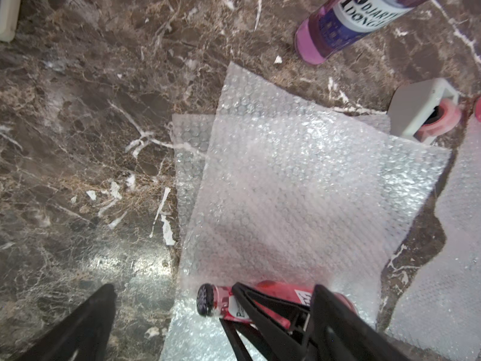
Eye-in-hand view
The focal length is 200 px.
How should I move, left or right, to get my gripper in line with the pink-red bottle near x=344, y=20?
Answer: right
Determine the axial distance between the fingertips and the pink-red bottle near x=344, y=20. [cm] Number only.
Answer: 17.6
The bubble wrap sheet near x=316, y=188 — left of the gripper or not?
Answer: no
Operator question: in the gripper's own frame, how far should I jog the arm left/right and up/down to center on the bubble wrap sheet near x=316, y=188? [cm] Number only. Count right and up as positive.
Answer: [14.4, -4.9]
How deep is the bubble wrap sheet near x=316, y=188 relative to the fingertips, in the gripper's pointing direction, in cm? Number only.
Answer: 18.3
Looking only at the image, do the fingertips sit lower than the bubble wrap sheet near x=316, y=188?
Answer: yes
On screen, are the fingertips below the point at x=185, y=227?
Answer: yes
